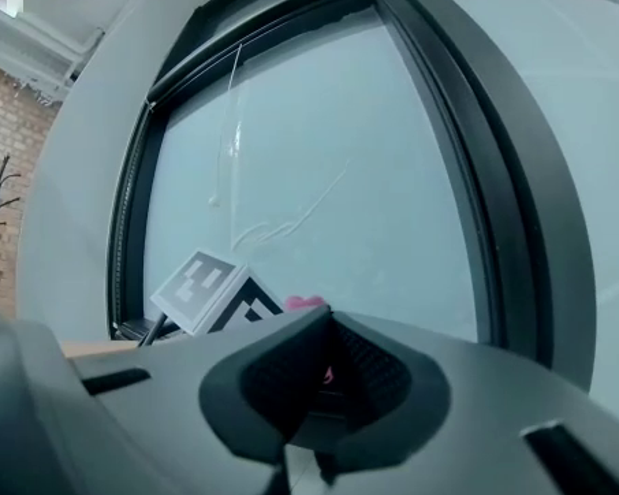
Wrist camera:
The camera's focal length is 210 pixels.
How far back from the lens is the spot at pixel (272,257)? Tell me briefly. Looks like 35.3cm.
What is the direct line distance between the spot at pixel (272,257) and the spot at pixel (474,241)? Tell me briefly. ~29.8cm
How far is the spot at pixel (474,241) from me, looking through this camera? Tell me briefly. Maybe 20.2cm.
